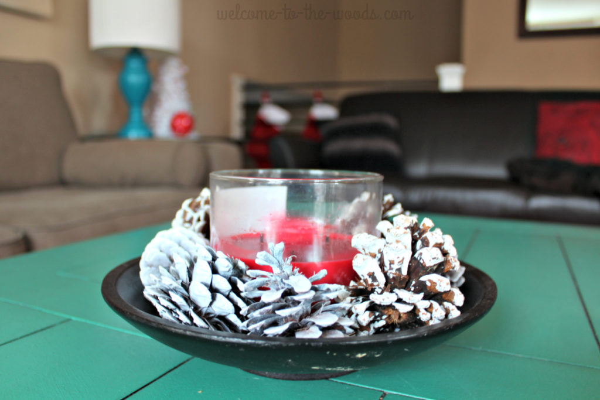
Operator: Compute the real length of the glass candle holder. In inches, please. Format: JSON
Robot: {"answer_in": 5.2}
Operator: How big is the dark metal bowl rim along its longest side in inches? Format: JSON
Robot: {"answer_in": 9.9}
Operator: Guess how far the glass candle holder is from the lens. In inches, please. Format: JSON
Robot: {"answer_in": 20.3}
